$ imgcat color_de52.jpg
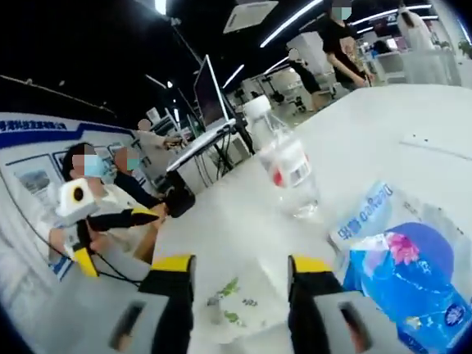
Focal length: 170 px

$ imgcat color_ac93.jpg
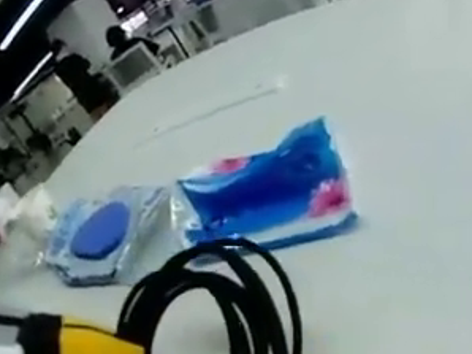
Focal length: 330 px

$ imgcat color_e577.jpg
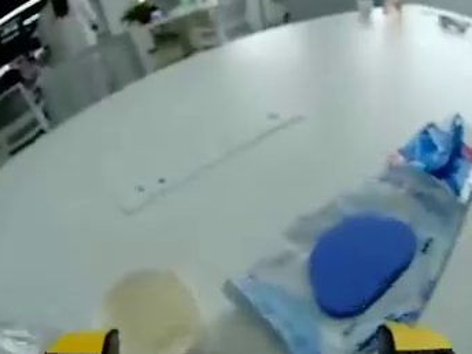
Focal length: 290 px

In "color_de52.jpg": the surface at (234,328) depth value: 10.2 cm
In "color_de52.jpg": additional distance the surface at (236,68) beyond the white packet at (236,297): 473.4 cm
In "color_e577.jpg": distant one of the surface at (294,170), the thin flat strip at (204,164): The thin flat strip at (204,164)
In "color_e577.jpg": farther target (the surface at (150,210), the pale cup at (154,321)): The surface at (150,210)
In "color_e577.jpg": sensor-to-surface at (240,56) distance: 77.8 cm
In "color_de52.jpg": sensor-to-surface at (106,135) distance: 308.2 cm
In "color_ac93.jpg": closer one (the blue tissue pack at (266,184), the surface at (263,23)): The blue tissue pack at (266,184)
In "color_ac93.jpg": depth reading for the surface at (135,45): 262.9 cm
